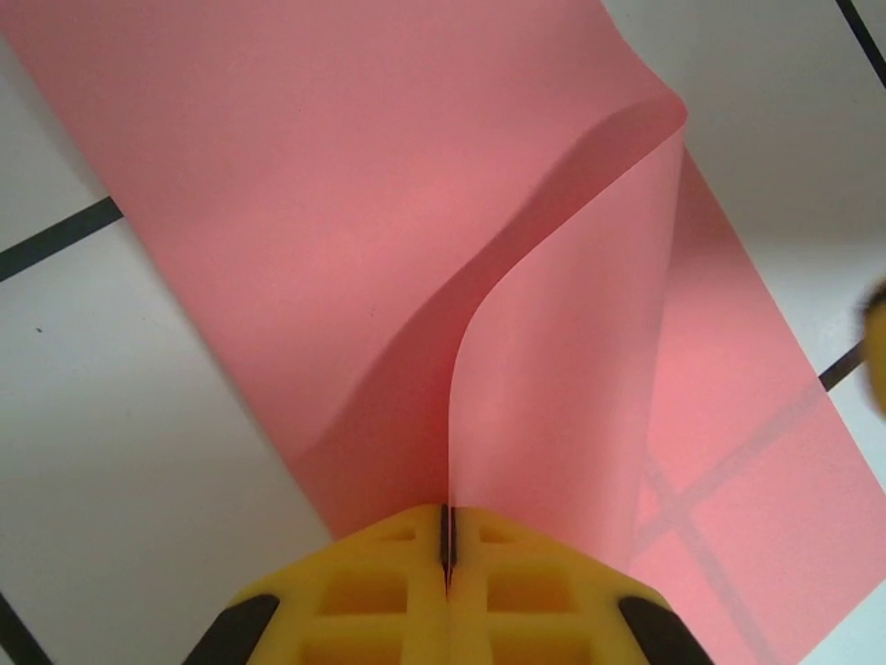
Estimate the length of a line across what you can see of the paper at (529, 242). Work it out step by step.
Physical size ≈ 9.8 cm
Edge pixels: (259, 420), (682, 143)
Apparent size = sqrt((682 - 259)^2 + (420 - 143)^2) = 506 px
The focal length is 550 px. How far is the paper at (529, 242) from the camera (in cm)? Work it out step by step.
Distance = focal length * physical size / apparent size = 550 * 9.8 / 506 = 10.7 cm
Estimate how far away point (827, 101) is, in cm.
12.0
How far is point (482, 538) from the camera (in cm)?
8.0
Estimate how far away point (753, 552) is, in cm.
11.0
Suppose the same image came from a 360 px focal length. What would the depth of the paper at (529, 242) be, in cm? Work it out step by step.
Distance = focal length * physical size / apparent size = 360 * 9.8 / 506 = 7.0 cm
